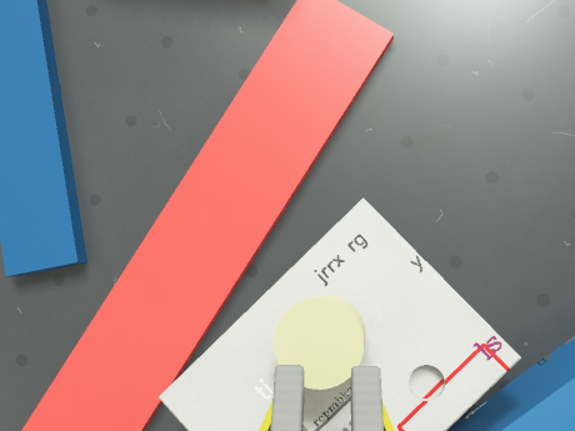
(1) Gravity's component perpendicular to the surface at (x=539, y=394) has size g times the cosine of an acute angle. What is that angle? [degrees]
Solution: approximately 90°
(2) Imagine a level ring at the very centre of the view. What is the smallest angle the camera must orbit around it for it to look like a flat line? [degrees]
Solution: approximately 81°
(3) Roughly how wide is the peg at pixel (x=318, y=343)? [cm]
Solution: approximately 2.0 centimetres
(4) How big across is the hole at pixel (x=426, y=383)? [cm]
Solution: approximately 0.9 centimetres
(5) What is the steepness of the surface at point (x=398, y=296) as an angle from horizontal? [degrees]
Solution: approximately 0°
